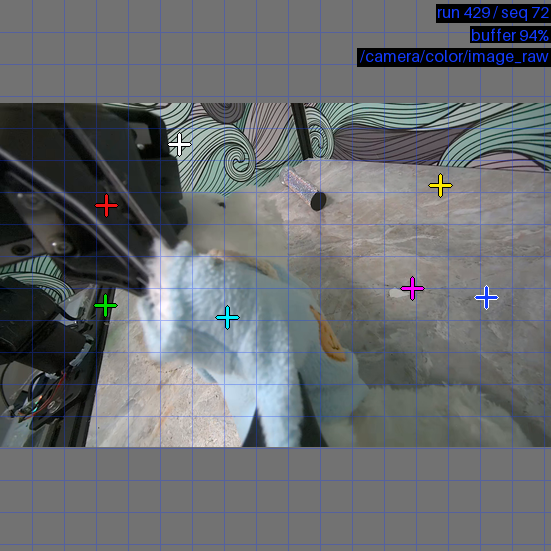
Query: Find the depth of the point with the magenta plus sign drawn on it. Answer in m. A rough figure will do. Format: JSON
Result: {"value_m": 0.23}
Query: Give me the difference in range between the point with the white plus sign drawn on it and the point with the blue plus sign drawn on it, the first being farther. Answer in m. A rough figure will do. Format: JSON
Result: {"value_m": 0.34}
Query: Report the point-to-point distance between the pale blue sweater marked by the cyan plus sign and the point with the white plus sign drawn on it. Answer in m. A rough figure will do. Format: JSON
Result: {"value_m": 0.65}
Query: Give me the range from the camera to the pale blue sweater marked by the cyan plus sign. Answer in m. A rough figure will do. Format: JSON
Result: {"value_m": 0.06}
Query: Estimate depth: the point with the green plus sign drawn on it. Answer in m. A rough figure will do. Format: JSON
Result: {"value_m": 0.45}
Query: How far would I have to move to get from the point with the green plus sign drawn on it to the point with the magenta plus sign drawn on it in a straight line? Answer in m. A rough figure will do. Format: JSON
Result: {"value_m": 0.61}
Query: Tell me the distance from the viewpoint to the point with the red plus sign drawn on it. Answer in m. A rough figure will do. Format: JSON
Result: {"value_m": 0.06}
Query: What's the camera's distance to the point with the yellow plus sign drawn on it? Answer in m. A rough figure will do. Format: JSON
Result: {"value_m": 0.35}
